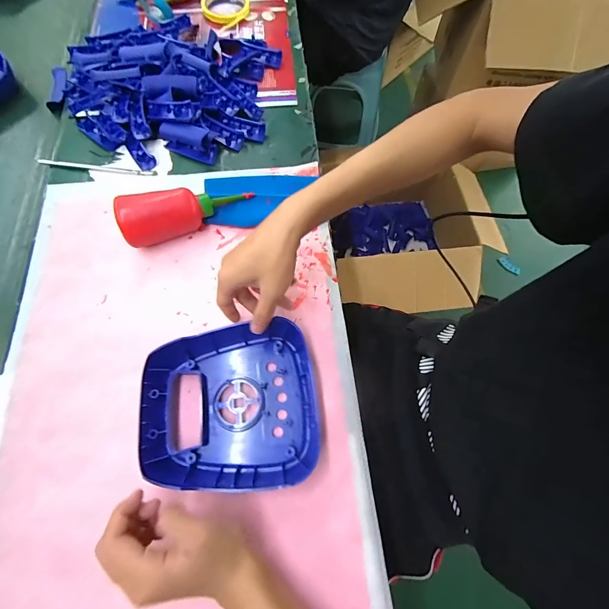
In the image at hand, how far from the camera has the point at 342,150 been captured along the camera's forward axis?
3.721ft

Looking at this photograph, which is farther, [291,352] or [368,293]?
[368,293]

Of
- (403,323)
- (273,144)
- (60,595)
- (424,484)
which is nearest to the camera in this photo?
(60,595)

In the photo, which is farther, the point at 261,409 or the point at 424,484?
the point at 424,484

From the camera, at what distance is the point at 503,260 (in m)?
1.338

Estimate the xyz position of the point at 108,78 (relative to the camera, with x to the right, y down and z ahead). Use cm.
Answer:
(-31.9, -36.7, 52.6)

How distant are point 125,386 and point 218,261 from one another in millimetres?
188

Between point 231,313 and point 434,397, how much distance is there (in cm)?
29.9

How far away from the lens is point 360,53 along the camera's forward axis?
1018 mm

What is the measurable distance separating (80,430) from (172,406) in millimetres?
110

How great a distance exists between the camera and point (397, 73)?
5.490ft

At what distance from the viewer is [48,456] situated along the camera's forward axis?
1.151 ft

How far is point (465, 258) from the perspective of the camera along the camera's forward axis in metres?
0.961

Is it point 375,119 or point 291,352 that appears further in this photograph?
point 375,119

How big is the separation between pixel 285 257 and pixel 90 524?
334mm

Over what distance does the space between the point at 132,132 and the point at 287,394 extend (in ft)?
1.506

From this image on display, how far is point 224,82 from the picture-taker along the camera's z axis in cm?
54.4

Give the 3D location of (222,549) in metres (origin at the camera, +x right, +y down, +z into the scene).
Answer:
(-0.065, 0.194, 0.256)

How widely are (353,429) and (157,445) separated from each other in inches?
8.05

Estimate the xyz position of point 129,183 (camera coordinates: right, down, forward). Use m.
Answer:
(-0.260, -0.180, 0.482)

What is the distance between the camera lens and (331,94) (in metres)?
1.442

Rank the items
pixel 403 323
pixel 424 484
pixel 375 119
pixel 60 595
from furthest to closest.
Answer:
pixel 375 119
pixel 403 323
pixel 424 484
pixel 60 595

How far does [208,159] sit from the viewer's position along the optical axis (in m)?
0.498
